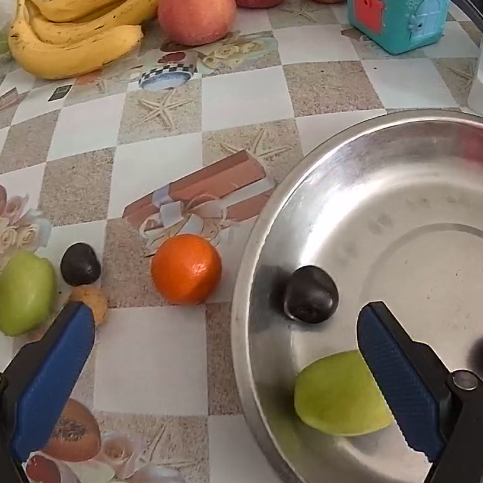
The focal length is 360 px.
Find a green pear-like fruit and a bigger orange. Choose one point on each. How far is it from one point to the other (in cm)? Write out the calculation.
Green pear-like fruit: pixel (25, 293), depth ≈ 18.0 cm
Bigger orange: pixel (187, 269), depth ≈ 16.9 cm
Gap across the image ≈ 9.7 cm
Depth gap = 18.0 - 16.9 = 1.1 cm
Total distance = √(gap across the image² + depth gap²) = √(9.7² + 1.1²) = 9.8 cm
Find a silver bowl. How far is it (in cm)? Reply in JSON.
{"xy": [433, 155], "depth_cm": 19.4}
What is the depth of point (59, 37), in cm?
33.2
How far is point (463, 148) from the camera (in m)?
0.186
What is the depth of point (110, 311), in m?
0.198
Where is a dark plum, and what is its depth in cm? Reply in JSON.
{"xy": [80, 263], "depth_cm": 19.9}
